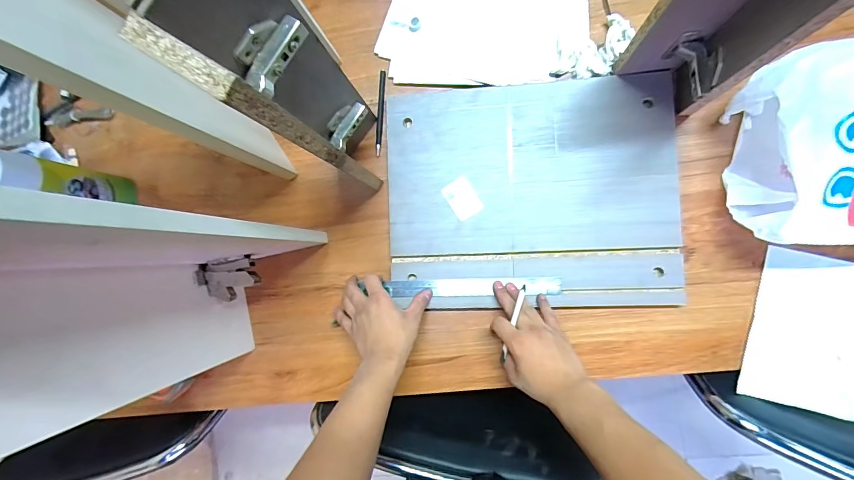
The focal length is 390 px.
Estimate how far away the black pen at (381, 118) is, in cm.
62.4
